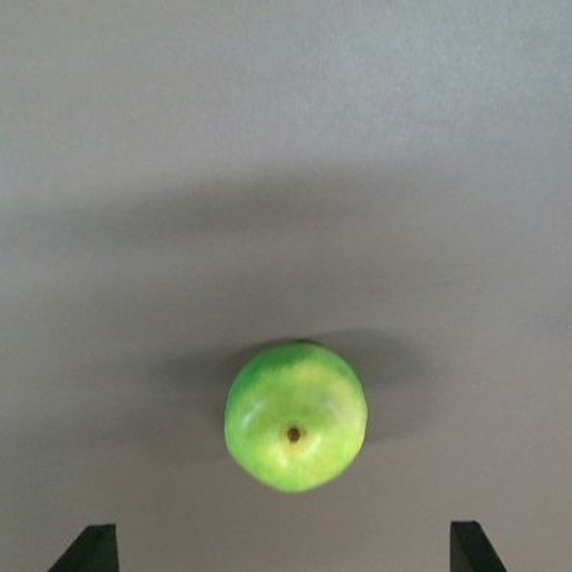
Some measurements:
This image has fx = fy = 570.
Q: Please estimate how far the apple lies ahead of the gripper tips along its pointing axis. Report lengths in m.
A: 0.135
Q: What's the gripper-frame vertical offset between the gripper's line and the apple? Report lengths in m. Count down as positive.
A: -0.005
